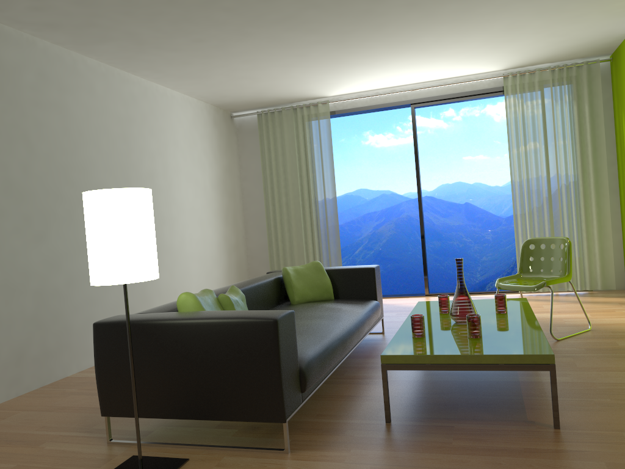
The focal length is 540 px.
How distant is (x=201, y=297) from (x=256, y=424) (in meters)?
0.75

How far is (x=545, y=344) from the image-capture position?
268 centimetres

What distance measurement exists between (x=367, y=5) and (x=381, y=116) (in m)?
9.02

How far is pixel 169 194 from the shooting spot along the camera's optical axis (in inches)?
228

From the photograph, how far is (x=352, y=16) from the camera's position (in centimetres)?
427

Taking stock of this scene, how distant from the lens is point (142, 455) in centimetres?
258

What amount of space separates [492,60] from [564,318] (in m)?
2.83

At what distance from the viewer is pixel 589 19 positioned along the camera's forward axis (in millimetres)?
4798

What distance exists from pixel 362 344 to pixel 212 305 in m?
1.78

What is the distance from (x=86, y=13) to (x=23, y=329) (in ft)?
7.48

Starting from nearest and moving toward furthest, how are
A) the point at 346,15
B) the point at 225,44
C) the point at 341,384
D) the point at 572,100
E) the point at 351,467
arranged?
the point at 351,467
the point at 341,384
the point at 346,15
the point at 225,44
the point at 572,100

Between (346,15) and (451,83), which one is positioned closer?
(346,15)

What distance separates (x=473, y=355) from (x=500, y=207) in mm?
10434

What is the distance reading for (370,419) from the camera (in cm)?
280

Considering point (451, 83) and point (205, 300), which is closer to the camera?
point (205, 300)

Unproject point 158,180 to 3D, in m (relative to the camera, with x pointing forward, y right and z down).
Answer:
(5.60, -1.60, -0.56)

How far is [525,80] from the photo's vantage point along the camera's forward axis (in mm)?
6263

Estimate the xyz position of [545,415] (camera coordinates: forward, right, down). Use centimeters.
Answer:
(266, 115, 89)

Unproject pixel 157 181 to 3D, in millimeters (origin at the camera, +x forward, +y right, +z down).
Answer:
(5581, -1602, -544)

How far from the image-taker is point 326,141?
23.0 feet

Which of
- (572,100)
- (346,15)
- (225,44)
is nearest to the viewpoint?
(346,15)

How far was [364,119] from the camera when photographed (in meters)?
13.0

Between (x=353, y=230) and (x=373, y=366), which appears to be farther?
(x=353, y=230)
